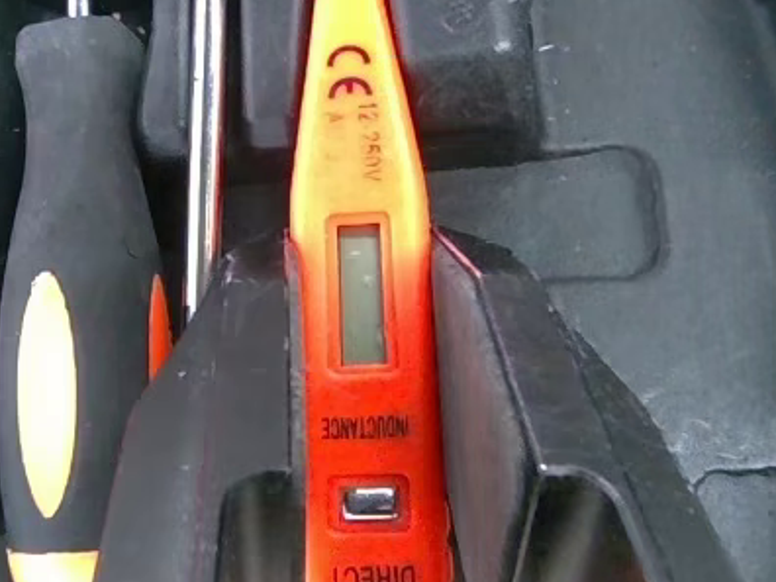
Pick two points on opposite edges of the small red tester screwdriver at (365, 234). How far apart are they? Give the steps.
Physical size ≈ 1.7 cm
Edges: (290, 237), (429, 232)
Apparent size = √((429 - 290)² + (237 - 232)²) = 139 px
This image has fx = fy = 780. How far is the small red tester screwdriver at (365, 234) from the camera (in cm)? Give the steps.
Depth = focal length × physical size / apparent size = 780 × 1.7 / 139 = 9.5 cm
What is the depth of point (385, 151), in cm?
9.6
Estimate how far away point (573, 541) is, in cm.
6.1
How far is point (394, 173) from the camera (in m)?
0.095
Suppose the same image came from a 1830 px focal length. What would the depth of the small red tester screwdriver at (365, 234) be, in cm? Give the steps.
Depth = focal length × physical size / apparent size = 1830 × 1.7 / 139 = 22.4 cm
